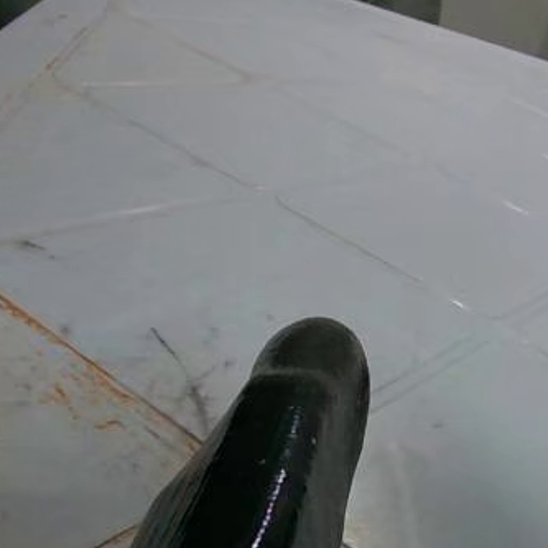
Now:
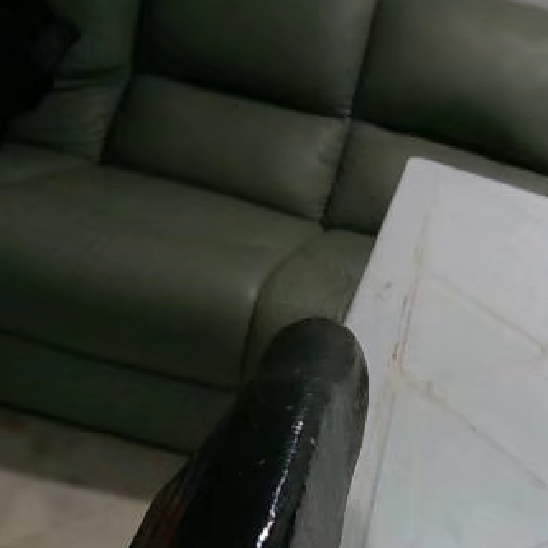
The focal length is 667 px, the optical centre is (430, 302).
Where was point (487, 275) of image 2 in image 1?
[203, 26]
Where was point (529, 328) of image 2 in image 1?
[237, 63]
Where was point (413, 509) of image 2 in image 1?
[25, 171]
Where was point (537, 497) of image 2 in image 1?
[192, 171]
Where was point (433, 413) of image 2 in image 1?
[84, 109]
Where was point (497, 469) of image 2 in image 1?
[151, 150]
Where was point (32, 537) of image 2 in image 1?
out of view
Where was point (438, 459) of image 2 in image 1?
[76, 140]
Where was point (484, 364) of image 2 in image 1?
[168, 81]
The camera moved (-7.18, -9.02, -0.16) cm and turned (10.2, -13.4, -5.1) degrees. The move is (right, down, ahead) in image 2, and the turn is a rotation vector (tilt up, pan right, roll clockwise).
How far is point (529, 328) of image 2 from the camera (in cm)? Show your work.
Match in image 1: (237, 63)
Lens distortion: small
Without the rotation = (237, 63) rotated by (-10.2, 13.4, 5.1) degrees = (418, 188)
Shift in y = 188 - 328 = -140 px
Pixels from centre = 188 - 302 = -114 px
Depth = (focal length * move down - pixels from centre * move ahead) / shift = (667 * (-9.02) - (-114) * (-0.16)) / (-140) = (-6016.34 - 18.24) / (-140) = -6034.58 / (-140) = 43.1 cm
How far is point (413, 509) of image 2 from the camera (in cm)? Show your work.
Match in image 1: (25, 171)
Lens distortion: too large to triangulate
Depth by eye ~ 25.3 cm
